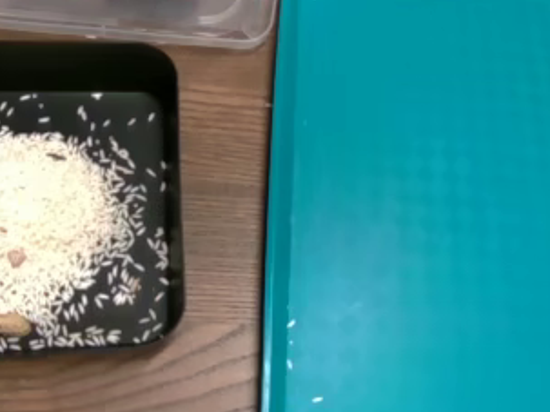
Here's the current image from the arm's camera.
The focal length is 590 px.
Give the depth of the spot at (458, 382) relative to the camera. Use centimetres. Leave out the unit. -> 34.9
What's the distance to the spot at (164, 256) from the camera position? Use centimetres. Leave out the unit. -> 35.2
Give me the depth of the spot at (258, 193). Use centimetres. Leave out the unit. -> 38.1
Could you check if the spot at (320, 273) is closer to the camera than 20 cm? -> Nope.
